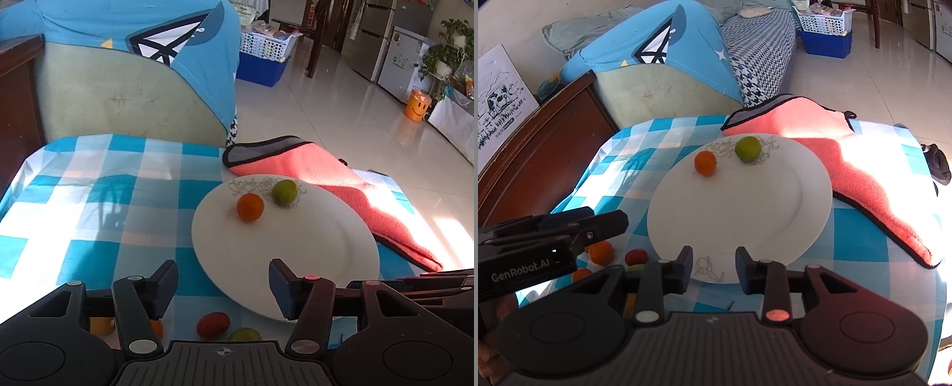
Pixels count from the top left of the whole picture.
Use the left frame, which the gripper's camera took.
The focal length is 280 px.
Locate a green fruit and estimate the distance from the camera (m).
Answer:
(285, 192), 0.320 m

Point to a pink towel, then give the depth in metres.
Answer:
(335,188), 0.356 metres

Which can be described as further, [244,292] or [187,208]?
[187,208]

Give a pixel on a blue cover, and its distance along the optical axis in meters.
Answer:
(107, 16), 0.288 meters

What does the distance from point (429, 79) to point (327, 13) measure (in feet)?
3.772

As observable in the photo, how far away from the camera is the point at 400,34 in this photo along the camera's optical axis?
2109mm

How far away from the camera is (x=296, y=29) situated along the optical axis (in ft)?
5.256

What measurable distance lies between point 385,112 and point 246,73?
1.155 metres

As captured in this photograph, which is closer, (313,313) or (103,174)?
(313,313)

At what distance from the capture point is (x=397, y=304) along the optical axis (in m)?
0.075

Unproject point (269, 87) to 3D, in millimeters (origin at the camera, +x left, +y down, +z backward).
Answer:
(-214, -689, -1720)

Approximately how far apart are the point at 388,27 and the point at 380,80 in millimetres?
625

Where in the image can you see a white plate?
(299, 258)

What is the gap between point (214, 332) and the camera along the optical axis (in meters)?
0.193

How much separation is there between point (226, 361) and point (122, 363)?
0.025 metres

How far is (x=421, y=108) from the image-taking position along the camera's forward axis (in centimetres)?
188.4

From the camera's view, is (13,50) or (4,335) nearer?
(4,335)

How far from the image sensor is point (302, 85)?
191.0cm

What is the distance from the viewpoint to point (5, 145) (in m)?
0.266

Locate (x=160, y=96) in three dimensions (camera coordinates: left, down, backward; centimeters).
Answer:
(11.1, -14.0, -37.6)

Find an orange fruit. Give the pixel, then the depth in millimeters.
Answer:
(250, 206), 294 millimeters

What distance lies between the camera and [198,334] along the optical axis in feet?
0.656
